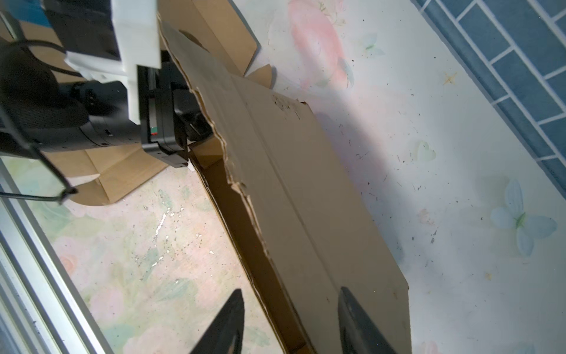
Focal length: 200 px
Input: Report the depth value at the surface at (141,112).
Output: 16.5cm.
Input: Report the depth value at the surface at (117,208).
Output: 30.4cm.
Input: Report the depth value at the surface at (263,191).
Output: 10.5cm.
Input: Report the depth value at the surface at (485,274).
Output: 32.3cm.
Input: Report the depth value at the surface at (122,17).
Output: 9.7cm.
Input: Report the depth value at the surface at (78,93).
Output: 16.7cm.
